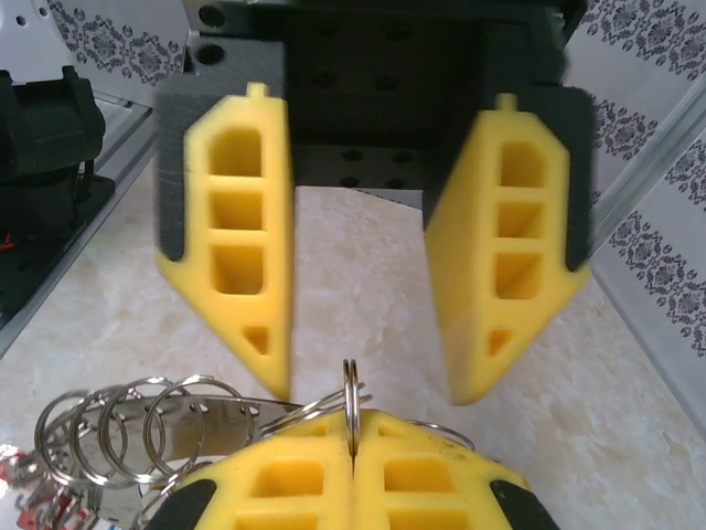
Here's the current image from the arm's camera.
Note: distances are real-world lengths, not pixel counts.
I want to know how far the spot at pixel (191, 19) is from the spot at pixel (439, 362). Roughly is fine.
41 centimetres

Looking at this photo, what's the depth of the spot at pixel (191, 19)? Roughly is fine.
10 centimetres

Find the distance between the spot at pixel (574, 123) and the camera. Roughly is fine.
9 centimetres

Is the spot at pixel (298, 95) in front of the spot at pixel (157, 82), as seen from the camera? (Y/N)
Y

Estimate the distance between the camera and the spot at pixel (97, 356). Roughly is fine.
33 centimetres

